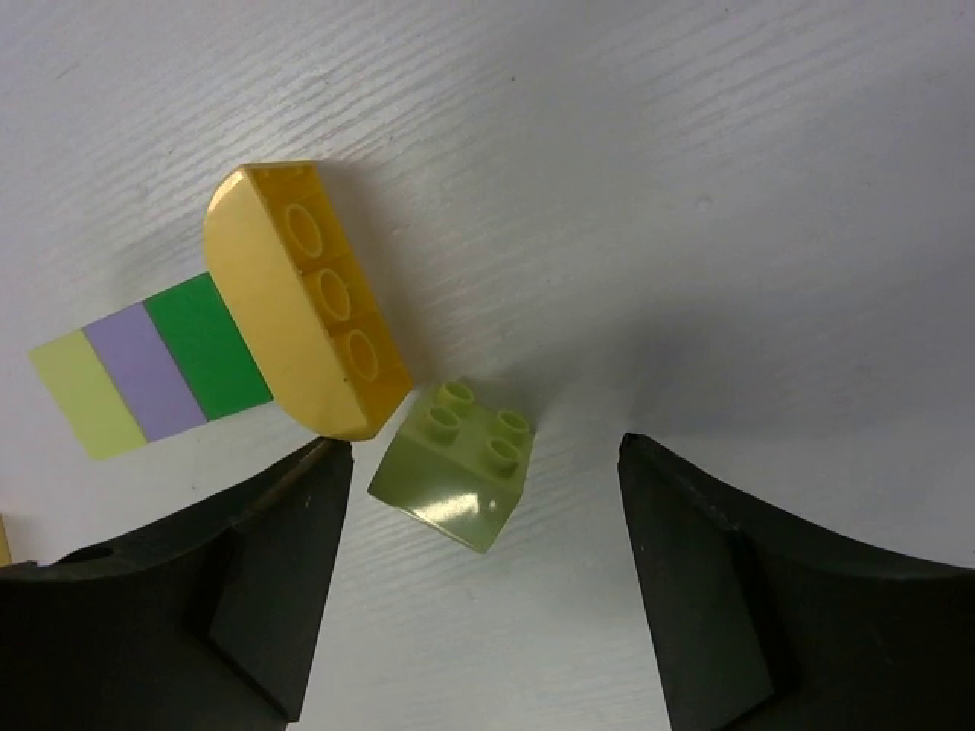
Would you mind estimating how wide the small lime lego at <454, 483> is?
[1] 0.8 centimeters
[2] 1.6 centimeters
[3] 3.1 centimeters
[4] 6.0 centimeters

[3]

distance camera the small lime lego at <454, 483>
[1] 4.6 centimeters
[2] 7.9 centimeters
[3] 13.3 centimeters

[3]

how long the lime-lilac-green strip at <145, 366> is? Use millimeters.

30 millimeters.

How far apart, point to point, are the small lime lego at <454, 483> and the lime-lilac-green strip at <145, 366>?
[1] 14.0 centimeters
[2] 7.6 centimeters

[2]

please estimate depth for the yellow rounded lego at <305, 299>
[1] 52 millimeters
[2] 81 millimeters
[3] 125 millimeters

[3]

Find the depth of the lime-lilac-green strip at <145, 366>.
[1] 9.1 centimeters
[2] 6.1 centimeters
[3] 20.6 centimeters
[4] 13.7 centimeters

[4]

